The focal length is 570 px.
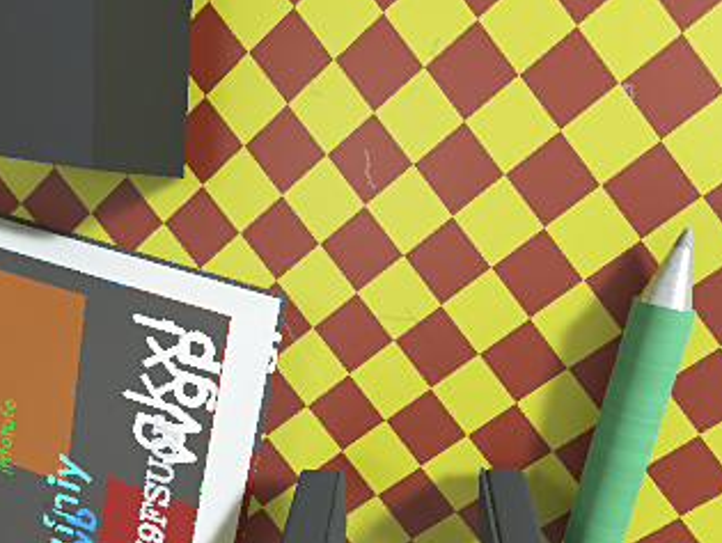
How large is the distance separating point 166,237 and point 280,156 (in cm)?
3.9

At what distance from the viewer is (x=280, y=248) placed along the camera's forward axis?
0.490ft

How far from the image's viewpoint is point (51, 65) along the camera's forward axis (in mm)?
124

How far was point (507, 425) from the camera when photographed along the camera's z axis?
5.40 inches

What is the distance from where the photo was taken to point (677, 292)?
11.3cm

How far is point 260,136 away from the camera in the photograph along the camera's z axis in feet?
0.485

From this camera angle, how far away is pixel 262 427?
6.11 inches

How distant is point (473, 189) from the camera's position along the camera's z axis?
0.440ft

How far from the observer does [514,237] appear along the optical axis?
0.434ft

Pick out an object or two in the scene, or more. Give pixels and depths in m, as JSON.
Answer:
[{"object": "book", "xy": [40, 452], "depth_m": 0.138}, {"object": "marker", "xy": [629, 422], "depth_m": 0.117}]

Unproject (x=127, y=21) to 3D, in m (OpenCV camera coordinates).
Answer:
(-0.047, -0.051, 0.129)

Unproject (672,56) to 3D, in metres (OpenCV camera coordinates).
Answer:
(0.066, -0.045, 0.120)
